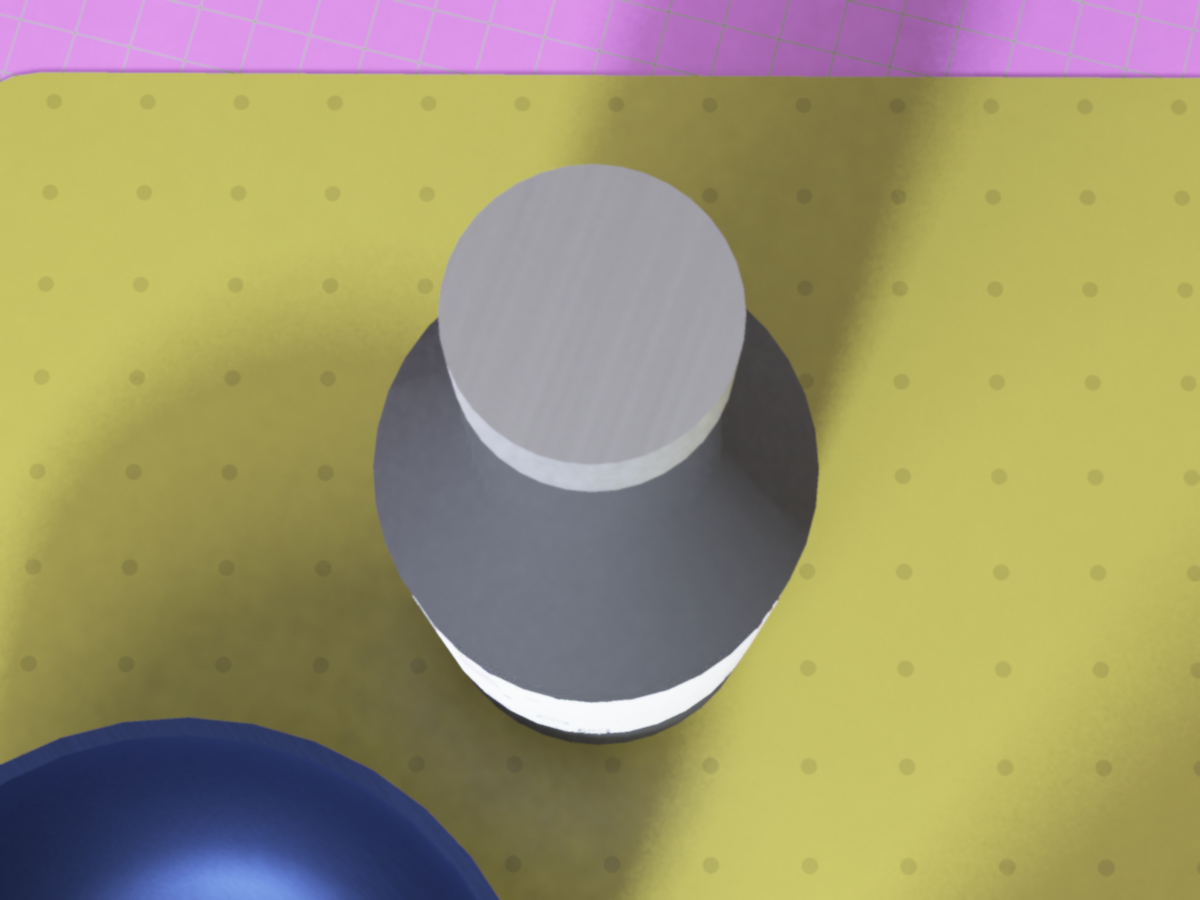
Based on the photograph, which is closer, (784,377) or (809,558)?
(784,377)

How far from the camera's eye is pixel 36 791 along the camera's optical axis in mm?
423

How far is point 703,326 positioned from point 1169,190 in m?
0.264

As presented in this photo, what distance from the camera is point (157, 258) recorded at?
0.480 metres

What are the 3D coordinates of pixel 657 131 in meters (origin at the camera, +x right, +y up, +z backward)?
(0.011, 0.062, -0.484)

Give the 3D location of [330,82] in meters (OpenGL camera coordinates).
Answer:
(-0.053, 0.072, -0.486)

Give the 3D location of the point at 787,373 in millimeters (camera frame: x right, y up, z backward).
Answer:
(25, 10, -330)

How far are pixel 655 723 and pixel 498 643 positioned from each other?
0.107 m

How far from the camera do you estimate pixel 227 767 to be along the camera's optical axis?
1.413ft

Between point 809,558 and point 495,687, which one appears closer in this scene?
point 495,687

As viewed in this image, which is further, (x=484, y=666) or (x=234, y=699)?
(x=234, y=699)

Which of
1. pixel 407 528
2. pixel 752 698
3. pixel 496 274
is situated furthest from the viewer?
pixel 752 698

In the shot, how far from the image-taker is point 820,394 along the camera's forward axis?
47.5cm

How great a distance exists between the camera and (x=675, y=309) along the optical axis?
0.241 meters

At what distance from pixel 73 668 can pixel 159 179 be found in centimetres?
9.6

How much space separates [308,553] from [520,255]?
23.6cm

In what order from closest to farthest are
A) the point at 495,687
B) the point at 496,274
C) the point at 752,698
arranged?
1. the point at 496,274
2. the point at 495,687
3. the point at 752,698

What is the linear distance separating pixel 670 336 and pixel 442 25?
261 millimetres

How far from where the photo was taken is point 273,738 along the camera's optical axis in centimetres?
41.1

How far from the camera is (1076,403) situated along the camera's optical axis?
47.4 centimetres

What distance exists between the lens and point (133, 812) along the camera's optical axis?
17.34 inches

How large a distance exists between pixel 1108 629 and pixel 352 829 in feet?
0.481

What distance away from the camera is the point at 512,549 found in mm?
298
